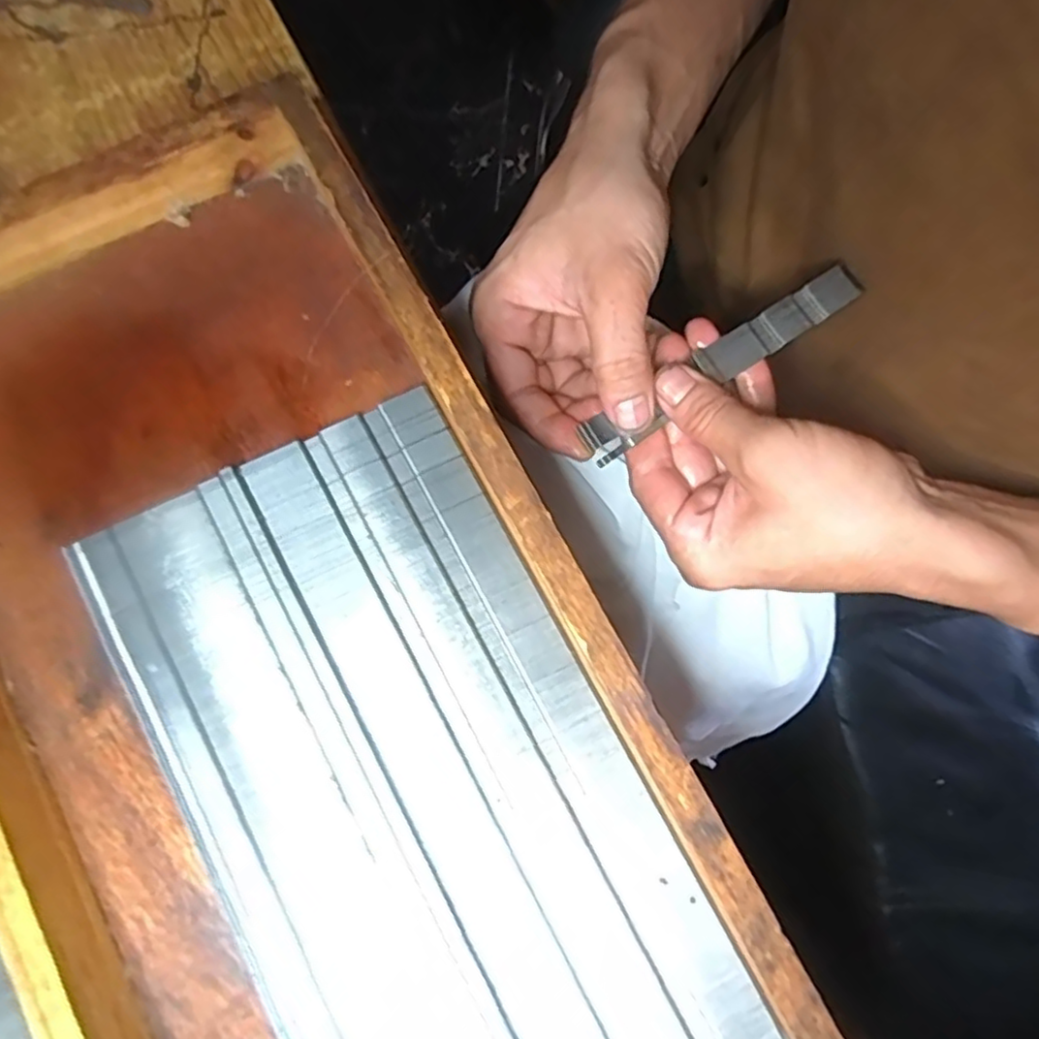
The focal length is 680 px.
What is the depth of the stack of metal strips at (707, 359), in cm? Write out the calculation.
Opposite edges: (588, 448), (851, 275)
Physical size ≈ 13.9 cm
Size in pixels = √((851 − 588)² + (448 − 275)²) = 315 px
Depth = focal length × physical size ÷ size in pixels = 680 × 13.9 ÷ 315 = 30.0 cm
